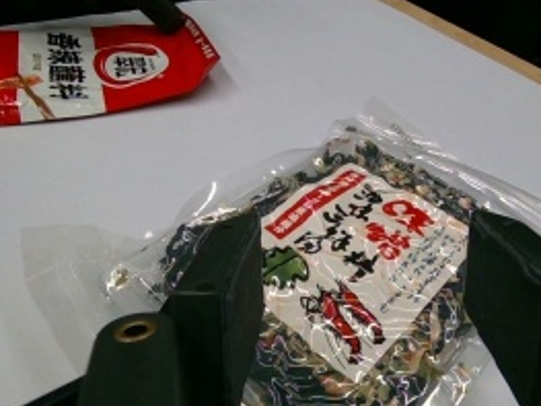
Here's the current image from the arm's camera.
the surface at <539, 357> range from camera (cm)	7
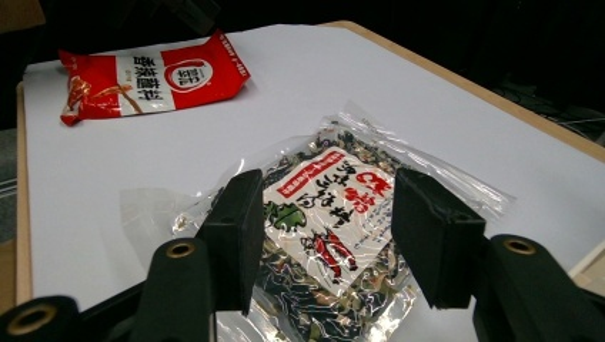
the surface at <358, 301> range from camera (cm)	20
